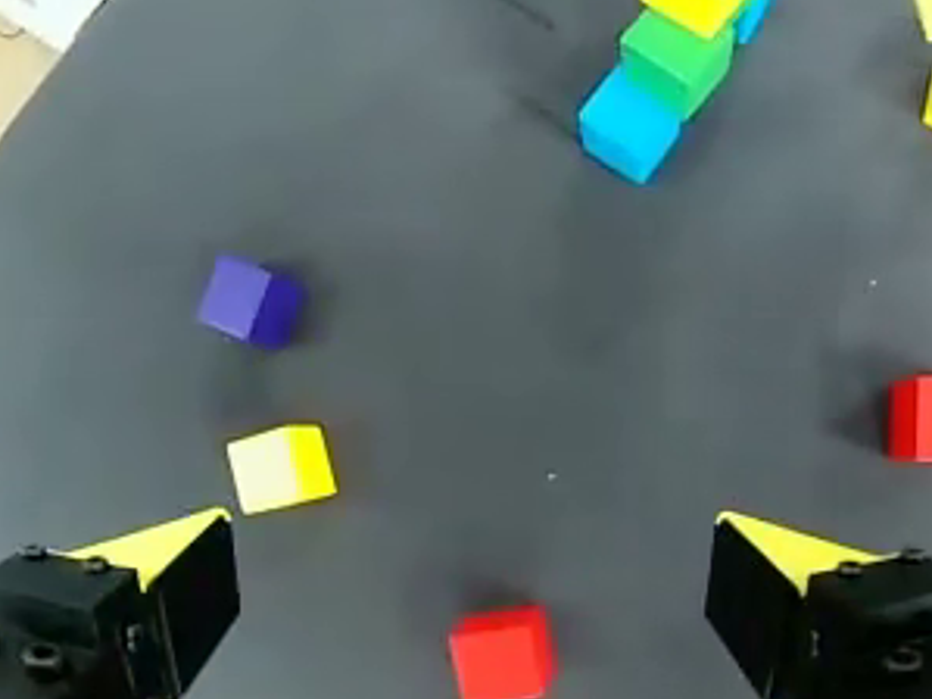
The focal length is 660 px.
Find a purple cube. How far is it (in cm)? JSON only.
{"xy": [247, 301], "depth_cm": 26.3}
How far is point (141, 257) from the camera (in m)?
0.319
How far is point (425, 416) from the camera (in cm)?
26.3
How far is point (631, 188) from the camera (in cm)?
26.1
